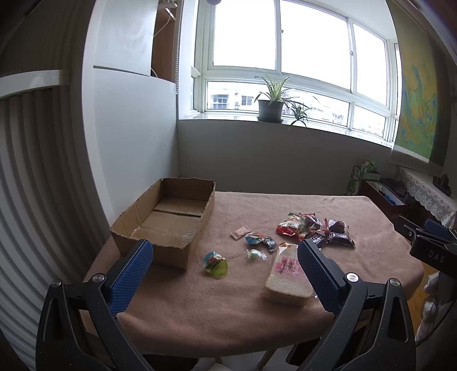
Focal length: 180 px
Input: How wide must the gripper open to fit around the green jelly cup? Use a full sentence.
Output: The real-world width of the green jelly cup is close to 4.2 centimetres.
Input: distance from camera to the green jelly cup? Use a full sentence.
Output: The green jelly cup appears at a camera distance of 29.2 centimetres.
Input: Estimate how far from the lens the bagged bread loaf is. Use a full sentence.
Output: The bagged bread loaf sits 24.5 centimetres from the camera.
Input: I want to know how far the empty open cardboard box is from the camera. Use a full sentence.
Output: The empty open cardboard box appears at a camera distance of 42.0 centimetres.
